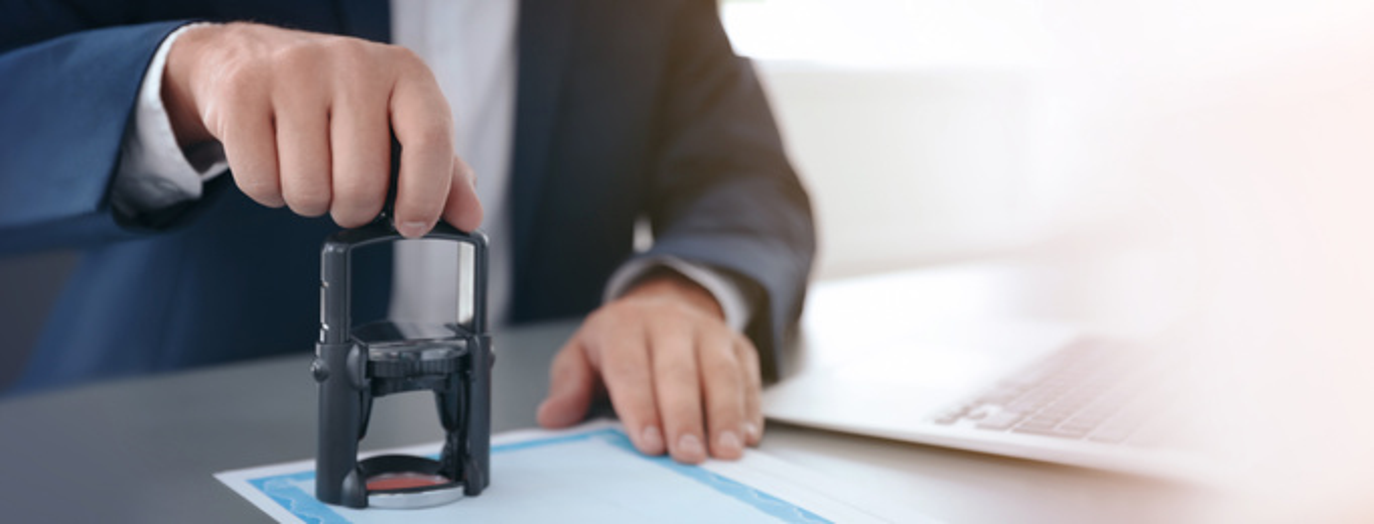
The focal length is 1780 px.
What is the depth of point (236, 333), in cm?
120.0
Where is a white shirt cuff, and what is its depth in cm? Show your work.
Pixel: (160, 152)
Edges: (156, 210), (168, 35)
Span in pixels = √((168 − 156)² + (210 − 35)²) = 175 px
Actual span ≈ 8.6 cm
Distance from the camera = focal length × actual span ÷ span in pixels = 1780 × 8.6 ÷ 175 = 87.5 cm
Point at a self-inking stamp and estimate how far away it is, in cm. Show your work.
Pixel: (401, 371)
Edges: (385, 216), (403, 506)
Span in pixels = √((403 − 385)² + (506 − 216)²) = 291 px
Actual span ≈ 12.6 cm
Distance from the camera = focal length × actual span ÷ span in pixels = 1780 × 12.6 ÷ 291 = 77.1 cm
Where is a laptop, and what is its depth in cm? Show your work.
Pixel: (998, 391)
Edges: (764, 391), (1195, 420)
Span in pixels = √((1195 − 764)² + (420 − 391)²) = 432 px
Actual span ≈ 23.6 cm
Distance from the camera = focal length × actual span ÷ span in pixels = 1780 × 23.6 ÷ 432 = 97.2 cm
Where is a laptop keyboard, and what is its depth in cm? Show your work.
Pixel: (1074, 398)
Edges: (935, 418), (1169, 391)
Span in pixels = √((1169 − 935)² + (418 − 391)²) = 236 px
Actual span ≈ 12.6 cm
Distance from the camera = focal length × actual span ÷ span in pixels = 1780 × 12.6 ÷ 236 = 95.0 cm
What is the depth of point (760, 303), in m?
1.10
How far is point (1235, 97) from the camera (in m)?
0.76
